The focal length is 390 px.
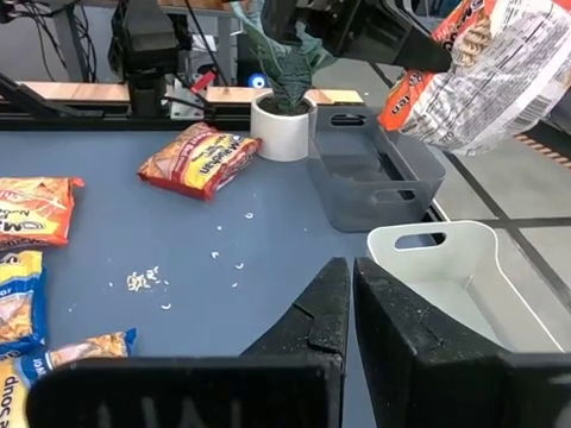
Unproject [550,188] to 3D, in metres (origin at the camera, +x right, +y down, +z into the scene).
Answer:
(1.534, -0.148, 2.109)

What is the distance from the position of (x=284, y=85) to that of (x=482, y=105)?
1.151 ft

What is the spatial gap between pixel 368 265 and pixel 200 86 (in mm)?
628

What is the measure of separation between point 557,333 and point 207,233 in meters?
1.473

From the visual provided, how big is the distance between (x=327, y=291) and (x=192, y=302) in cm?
32.1

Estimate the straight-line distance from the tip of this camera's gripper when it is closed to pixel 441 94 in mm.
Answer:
198

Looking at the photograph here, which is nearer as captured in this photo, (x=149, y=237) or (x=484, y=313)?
(x=484, y=313)

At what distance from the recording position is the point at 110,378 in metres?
0.038

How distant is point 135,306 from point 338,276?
32.8 centimetres

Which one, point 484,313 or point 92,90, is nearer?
point 484,313

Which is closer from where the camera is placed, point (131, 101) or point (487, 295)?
point (487, 295)

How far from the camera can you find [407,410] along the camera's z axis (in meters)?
0.063

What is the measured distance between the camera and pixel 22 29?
5.414 feet

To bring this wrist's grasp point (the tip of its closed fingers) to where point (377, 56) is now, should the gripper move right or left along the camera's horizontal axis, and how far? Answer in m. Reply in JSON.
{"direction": "right", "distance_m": 0.044}

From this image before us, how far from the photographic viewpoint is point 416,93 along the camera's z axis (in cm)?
26.4

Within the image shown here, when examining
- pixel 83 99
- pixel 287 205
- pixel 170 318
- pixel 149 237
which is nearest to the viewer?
pixel 170 318

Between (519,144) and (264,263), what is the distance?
2694 millimetres

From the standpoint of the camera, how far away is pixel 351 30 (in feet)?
0.854

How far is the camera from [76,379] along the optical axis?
3.8 cm

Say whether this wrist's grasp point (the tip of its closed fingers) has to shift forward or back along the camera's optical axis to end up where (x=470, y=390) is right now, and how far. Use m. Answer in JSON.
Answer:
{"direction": "back", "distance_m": 0.066}

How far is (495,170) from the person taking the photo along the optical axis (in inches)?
87.61

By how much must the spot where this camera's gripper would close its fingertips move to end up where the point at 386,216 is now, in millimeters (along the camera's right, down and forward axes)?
(102, -15, 361)

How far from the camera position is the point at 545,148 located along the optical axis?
249.3cm

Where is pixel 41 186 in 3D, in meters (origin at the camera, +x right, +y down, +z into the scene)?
(-0.269, -0.031, 0.457)

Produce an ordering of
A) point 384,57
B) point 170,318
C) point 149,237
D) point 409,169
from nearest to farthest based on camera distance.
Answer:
point 384,57 → point 170,318 → point 149,237 → point 409,169

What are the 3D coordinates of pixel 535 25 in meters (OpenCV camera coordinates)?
(0.144, -0.109, 0.210)

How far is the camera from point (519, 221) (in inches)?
72.88
